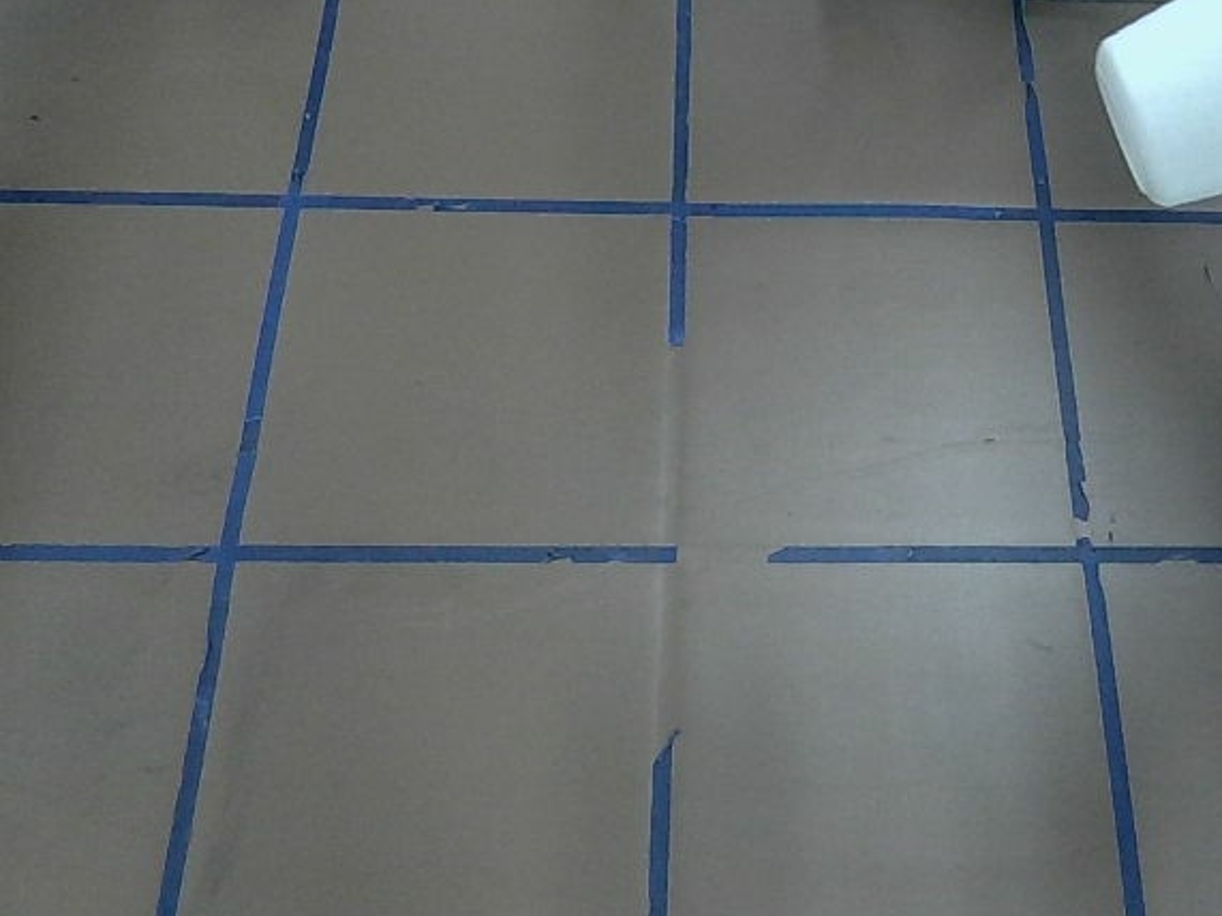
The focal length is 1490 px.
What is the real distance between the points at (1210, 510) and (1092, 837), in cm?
20.8
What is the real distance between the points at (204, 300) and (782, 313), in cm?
35.7
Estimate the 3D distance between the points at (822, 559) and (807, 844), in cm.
15.7
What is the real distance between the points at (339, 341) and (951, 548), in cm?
39.0
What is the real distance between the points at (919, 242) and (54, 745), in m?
0.576
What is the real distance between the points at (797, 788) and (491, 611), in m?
0.196
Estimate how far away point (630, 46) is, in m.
1.035
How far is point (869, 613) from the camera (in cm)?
83.9
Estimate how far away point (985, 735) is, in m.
0.809
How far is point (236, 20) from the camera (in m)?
1.036
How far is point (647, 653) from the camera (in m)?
0.824
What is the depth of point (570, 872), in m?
0.767
